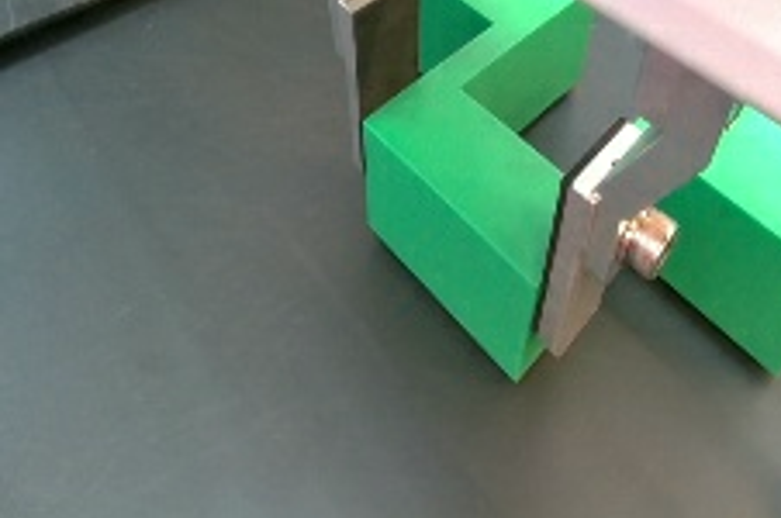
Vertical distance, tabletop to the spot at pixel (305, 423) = 0.00 m.
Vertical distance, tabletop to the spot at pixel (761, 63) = 0.09 m.
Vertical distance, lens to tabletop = 0.13 m.
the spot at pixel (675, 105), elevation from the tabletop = 0.07 m.
